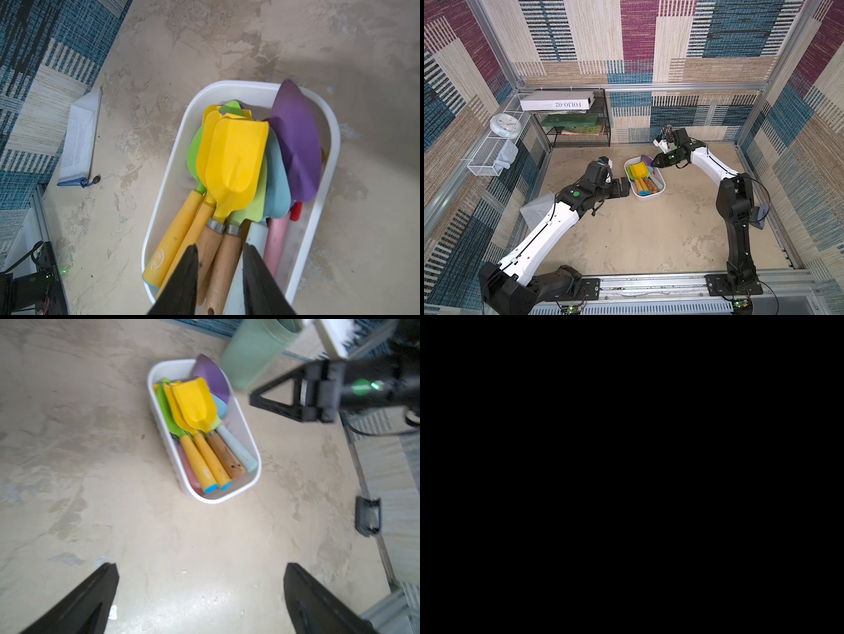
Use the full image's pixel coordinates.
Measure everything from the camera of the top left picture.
Report the distance the purple shovel at 295,142 lies ahead of the fingertips along the gripper's heading. [centimetres]
Answer: Approx. 8.4 cm.
Going 5 cm along the direction the fingers point: short of the yellow shovel at 238,155 still? (Y/N)
Answer: Y.
Side of the purple shovel at 295,142 with respect to the end effector: left or right?
Answer: Right.
